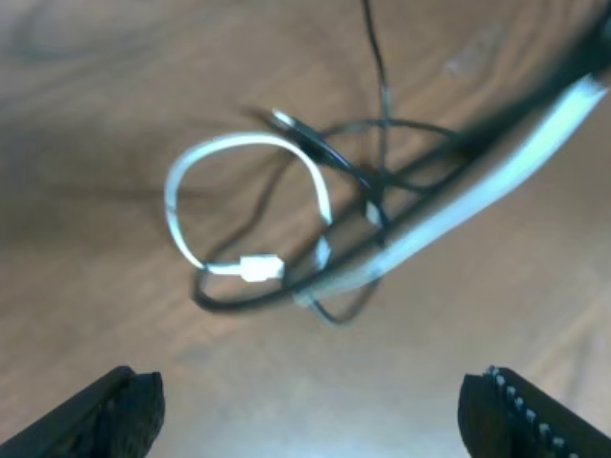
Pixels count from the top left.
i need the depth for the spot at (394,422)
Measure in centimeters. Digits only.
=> 32.9
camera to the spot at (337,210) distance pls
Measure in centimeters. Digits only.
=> 36.3
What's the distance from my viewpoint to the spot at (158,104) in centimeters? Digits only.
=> 36.0
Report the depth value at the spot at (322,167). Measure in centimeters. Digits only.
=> 37.1
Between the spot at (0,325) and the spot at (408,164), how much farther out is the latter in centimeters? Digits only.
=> 8.5
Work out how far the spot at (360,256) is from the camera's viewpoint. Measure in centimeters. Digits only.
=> 35.7
